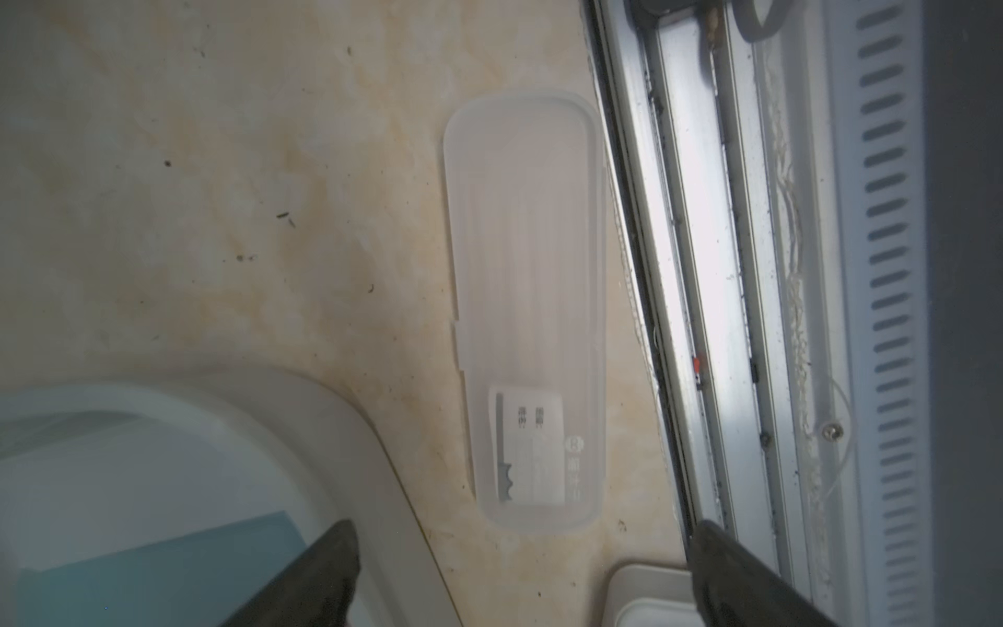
Grasp planning: width of the paper card? Measure in inches. Just the number. -> 1.5
How much distance separates the camera from the paper card? Measure in inches. Just the number. -> 7.6
What is the longest measurement of the paper card? Measure in inches. Just the number. -> 2.6
